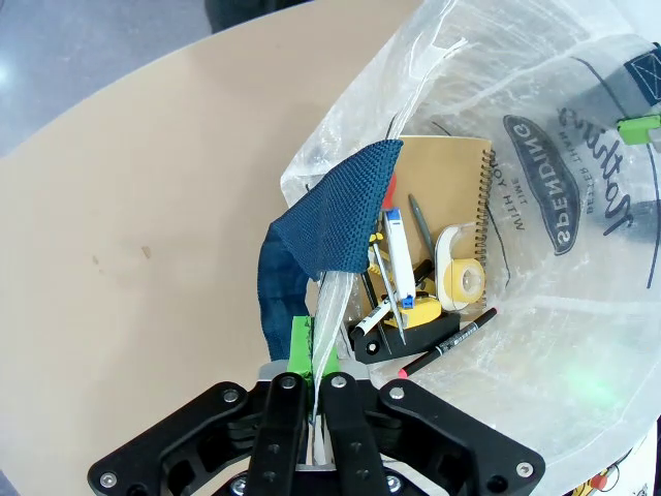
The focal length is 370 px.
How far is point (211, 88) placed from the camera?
0.367 m

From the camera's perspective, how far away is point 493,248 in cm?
27.5

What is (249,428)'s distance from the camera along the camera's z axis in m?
0.104

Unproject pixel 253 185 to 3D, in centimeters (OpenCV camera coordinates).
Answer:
(-8.9, -8.5, 37.7)

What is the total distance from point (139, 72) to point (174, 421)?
41.1cm

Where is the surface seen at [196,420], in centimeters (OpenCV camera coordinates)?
(-4.0, 4.3, 9.4)

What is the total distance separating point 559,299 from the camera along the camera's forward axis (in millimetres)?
247

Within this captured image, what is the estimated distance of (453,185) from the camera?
0.801ft

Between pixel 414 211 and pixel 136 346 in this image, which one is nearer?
pixel 414 211

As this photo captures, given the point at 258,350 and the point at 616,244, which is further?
the point at 258,350

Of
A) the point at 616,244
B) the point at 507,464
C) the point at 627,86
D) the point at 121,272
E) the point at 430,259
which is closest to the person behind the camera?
the point at 507,464

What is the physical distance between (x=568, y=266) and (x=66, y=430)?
520 millimetres

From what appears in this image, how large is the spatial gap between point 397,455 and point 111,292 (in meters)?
0.346

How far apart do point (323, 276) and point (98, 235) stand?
32.4cm

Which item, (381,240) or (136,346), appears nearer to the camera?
(381,240)

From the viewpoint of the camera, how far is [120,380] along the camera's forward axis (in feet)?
1.111

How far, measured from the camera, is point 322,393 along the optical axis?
114 mm

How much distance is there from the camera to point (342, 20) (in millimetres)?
404

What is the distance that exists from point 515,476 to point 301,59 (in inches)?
17.40

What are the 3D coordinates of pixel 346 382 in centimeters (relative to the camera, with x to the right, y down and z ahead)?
(0.3, 3.7, 11.6)

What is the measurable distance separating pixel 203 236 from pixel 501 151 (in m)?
0.288

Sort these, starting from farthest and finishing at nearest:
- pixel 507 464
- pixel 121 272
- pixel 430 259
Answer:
pixel 121 272, pixel 430 259, pixel 507 464

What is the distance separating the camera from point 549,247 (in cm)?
24.8
